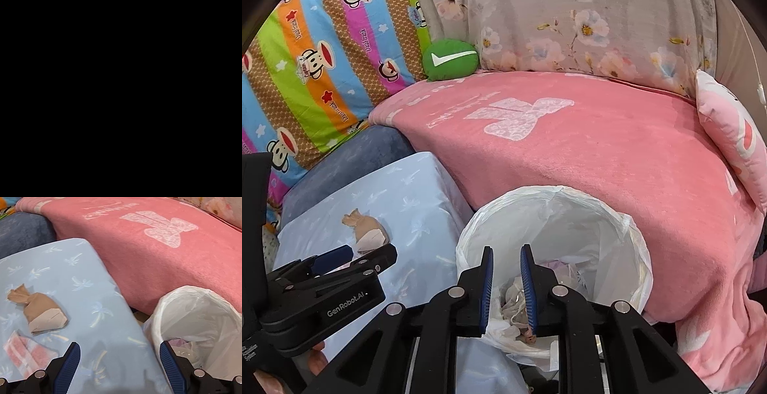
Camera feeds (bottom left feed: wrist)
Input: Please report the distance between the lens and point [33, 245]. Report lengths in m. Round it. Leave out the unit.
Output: 0.60
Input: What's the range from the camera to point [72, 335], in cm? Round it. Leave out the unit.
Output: 23
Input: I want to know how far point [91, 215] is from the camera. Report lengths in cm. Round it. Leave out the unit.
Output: 44
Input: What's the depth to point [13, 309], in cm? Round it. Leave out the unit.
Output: 24
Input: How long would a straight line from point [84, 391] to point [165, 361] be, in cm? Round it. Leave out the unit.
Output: 14
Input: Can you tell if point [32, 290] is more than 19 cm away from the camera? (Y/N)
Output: Y
